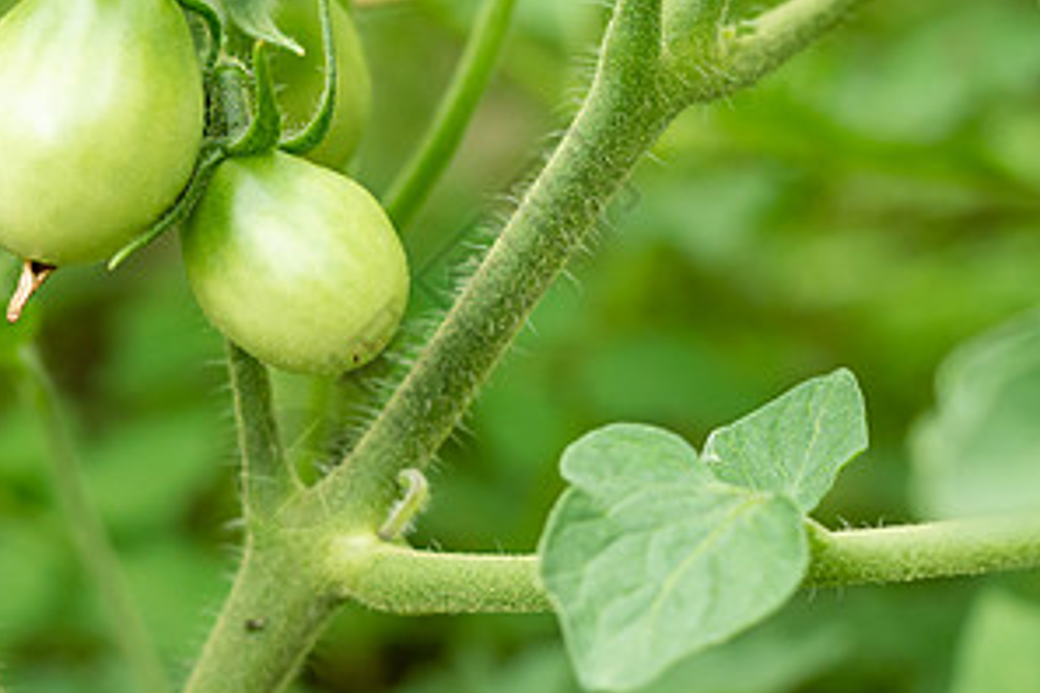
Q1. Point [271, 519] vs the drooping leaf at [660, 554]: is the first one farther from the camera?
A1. yes

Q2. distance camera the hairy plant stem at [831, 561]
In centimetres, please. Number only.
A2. 42.6

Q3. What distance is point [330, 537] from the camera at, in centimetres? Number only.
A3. 48.5

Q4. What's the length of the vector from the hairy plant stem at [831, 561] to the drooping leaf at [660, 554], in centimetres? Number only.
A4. 3.9

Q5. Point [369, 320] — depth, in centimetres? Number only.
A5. 44.8

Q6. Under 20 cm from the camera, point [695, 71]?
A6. no

